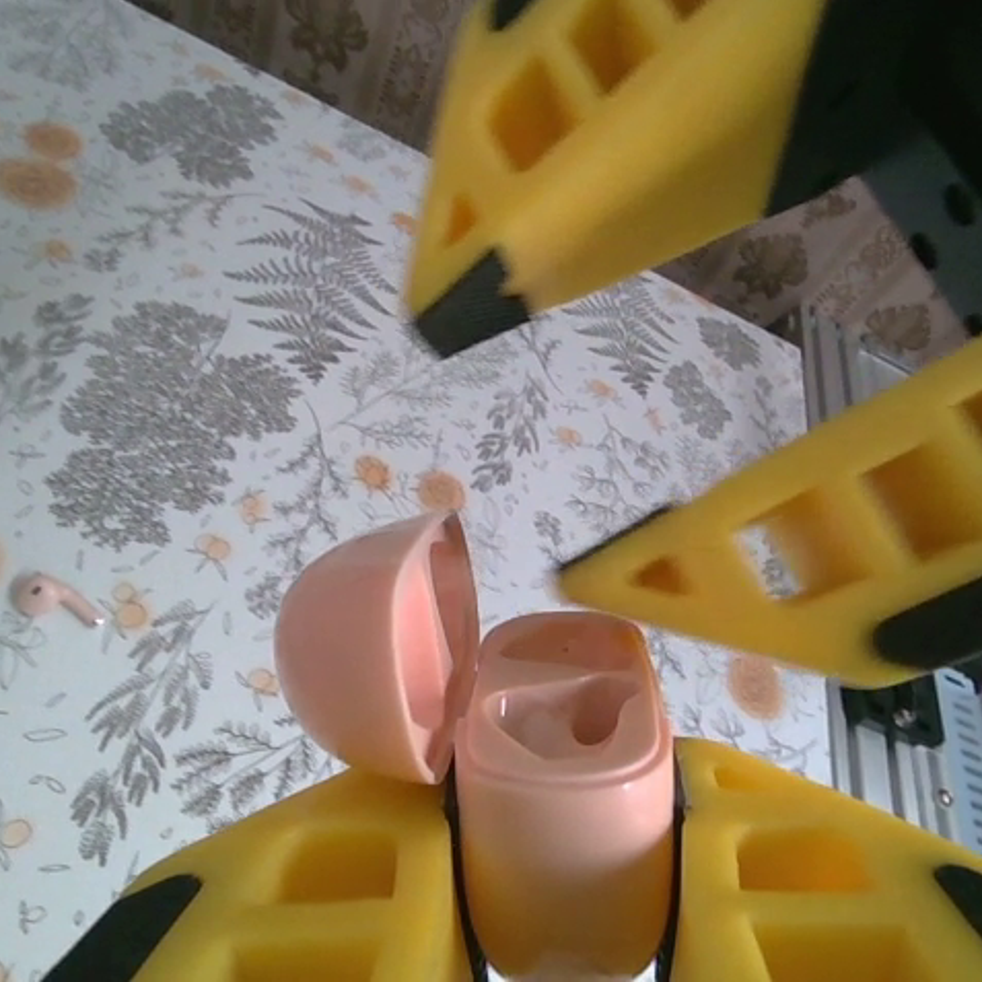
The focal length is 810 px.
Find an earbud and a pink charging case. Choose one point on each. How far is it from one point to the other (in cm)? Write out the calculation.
Earbud: pixel (56, 595), depth ≈ 32.1 cm
Pink charging case: pixel (565, 799), depth ≈ 6.4 cm
Offset across the image ≈ 20.1 cm
Depth offset = 32.1 - 6.4 = 25.7 cm
Straight-line distance = √(offset across the image² + depth offset²) = √(20.1² + 25.7²) = 32.6 cm
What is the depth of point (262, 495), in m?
0.40
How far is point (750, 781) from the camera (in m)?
0.08
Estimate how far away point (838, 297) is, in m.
0.73
